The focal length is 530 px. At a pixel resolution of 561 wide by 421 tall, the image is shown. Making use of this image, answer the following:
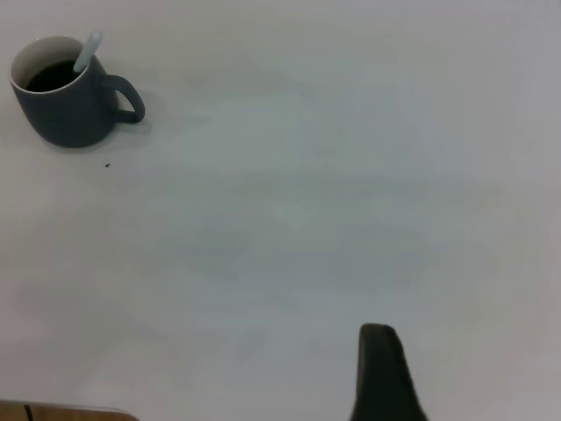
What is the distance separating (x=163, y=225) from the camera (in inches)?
20.89

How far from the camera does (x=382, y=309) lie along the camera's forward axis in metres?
0.486

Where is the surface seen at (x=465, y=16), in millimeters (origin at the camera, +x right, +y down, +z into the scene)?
(240, -252, 683)

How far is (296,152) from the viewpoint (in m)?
0.576

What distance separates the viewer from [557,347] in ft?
1.539

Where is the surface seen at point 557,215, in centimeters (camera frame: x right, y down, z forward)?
(28.0, 0.0, 53.6)

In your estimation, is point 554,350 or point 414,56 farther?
point 414,56

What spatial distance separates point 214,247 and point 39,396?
19.5cm

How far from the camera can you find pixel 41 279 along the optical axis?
0.502 meters

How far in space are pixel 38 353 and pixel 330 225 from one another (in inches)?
11.42

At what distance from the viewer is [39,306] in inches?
19.22

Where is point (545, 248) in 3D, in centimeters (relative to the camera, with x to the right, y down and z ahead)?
(25.9, 3.2, 51.7)

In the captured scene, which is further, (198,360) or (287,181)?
(287,181)

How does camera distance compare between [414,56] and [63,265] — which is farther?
[414,56]

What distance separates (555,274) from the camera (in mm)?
504

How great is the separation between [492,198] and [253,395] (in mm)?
307

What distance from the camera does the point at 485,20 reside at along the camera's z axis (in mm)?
679

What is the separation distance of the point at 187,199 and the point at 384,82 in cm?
27.0

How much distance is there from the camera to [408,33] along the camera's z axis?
666 millimetres

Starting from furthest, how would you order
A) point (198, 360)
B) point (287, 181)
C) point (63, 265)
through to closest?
point (287, 181)
point (63, 265)
point (198, 360)

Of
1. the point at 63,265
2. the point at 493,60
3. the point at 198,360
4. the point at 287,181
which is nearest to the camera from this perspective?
the point at 198,360
